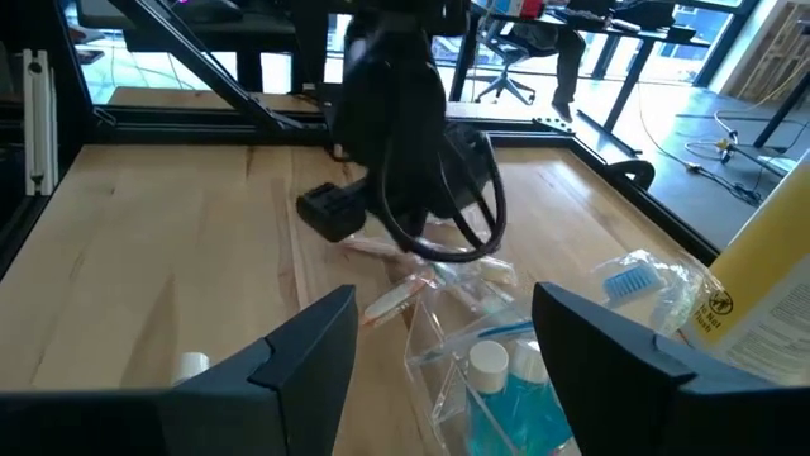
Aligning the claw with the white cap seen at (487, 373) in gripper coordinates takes 1.2in right and 4.0in down.
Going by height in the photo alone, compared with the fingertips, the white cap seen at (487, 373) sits lower.
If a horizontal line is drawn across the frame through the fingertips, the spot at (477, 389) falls below it.
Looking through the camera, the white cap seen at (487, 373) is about 9.0in away.
